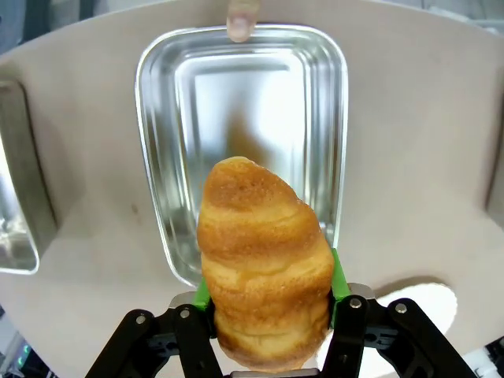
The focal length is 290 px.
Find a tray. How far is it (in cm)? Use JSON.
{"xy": [264, 98], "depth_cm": 21.2}
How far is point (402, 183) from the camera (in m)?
0.249
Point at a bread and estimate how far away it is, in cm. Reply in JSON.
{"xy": [268, 263], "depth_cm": 10.2}
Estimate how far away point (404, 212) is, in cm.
26.3
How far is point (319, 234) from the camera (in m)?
0.113
